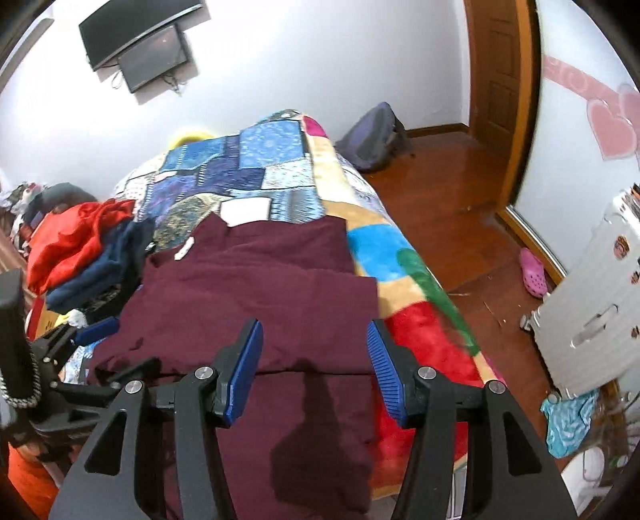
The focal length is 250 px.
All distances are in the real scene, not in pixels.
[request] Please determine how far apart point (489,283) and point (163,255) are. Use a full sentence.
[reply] The estimated distance from point (163,255) to point (489,283) is 103.3 centimeters.
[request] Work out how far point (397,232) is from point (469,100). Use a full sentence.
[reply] distance from point (397,232) to point (469,100) is roughly 189.2 centimeters
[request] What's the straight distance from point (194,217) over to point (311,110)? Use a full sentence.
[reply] In the real scene, point (194,217) and point (311,110) are separated by 127.3 centimeters, point to point.
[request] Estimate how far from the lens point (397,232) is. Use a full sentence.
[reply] Point (397,232) has a depth from the camera of 35.0 centimeters.
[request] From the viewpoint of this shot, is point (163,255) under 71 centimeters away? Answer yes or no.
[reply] yes
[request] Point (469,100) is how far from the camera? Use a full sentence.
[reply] Point (469,100) has a depth from the camera of 129.7 centimeters.
